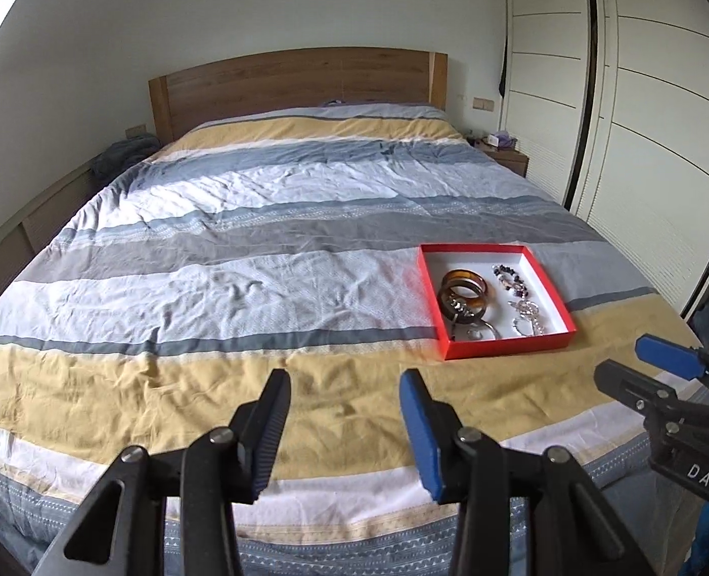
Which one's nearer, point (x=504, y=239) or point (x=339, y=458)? point (x=339, y=458)
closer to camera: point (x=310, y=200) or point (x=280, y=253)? point (x=280, y=253)
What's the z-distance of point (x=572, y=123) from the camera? 119.6cm
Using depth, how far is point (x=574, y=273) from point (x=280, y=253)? 56.2cm
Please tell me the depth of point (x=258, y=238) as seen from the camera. 58.3cm
